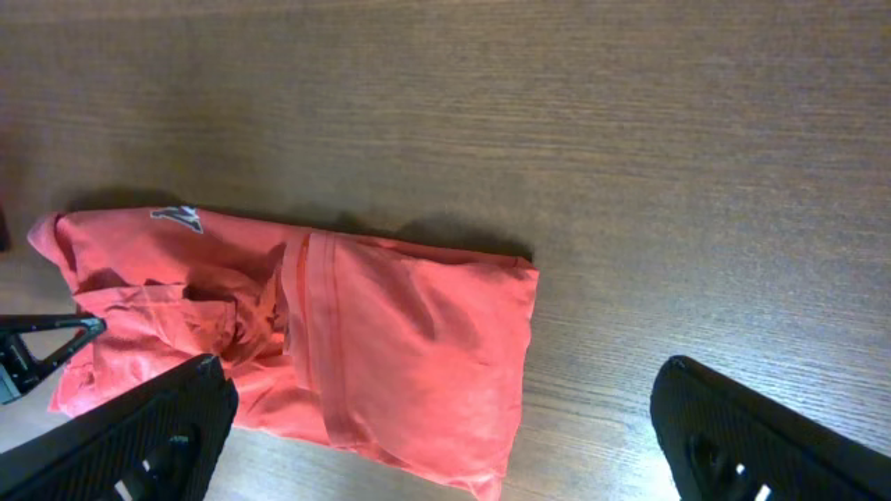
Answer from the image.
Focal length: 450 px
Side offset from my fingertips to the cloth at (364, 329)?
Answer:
Should be 5.5 cm left.
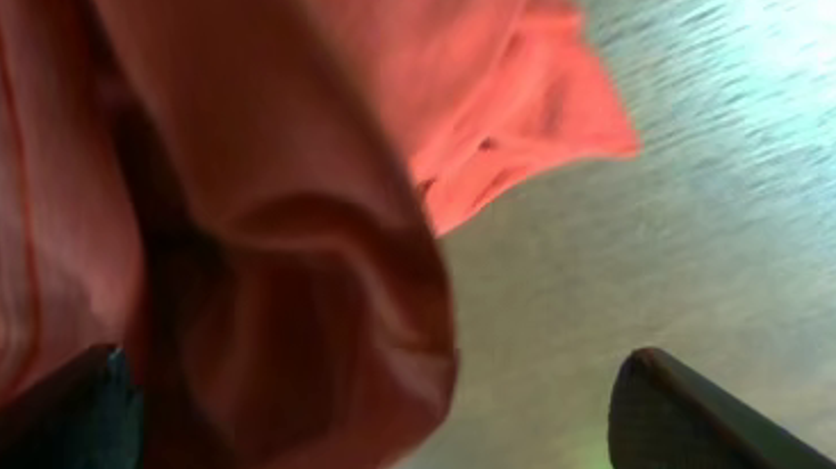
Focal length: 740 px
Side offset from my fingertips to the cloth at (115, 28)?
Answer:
Should be 5.1 cm left.
